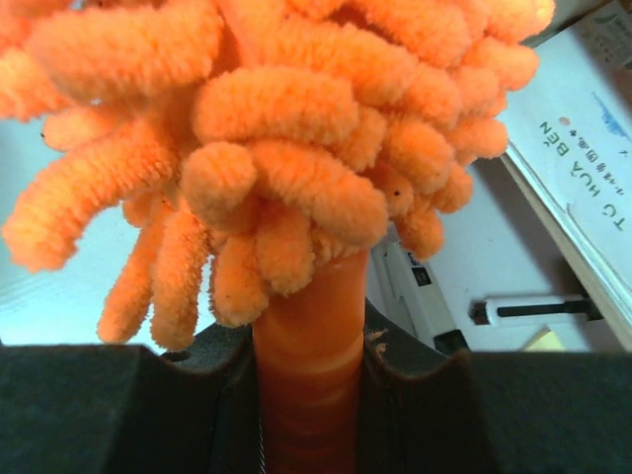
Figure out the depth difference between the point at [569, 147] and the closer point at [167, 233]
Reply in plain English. The gap is 7.3in.
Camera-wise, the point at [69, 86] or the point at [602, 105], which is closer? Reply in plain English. The point at [69, 86] sits closer.
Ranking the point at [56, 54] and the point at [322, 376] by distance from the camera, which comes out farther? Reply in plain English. I think the point at [322, 376].
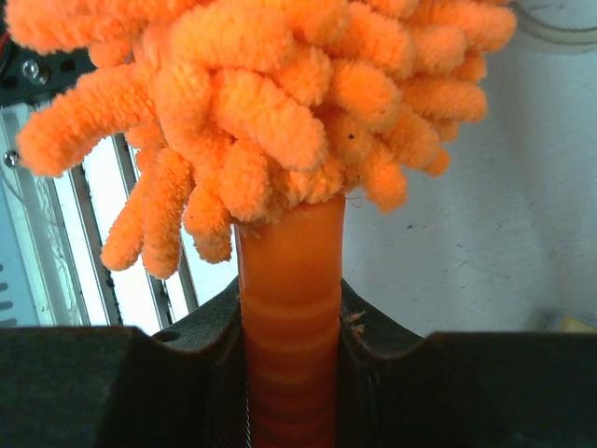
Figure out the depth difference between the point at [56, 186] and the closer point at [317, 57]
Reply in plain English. The gap is 5.8in.
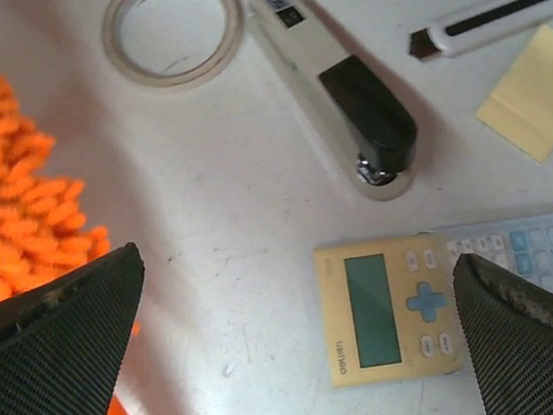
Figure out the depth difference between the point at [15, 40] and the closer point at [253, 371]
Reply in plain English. The gap is 2.6in.
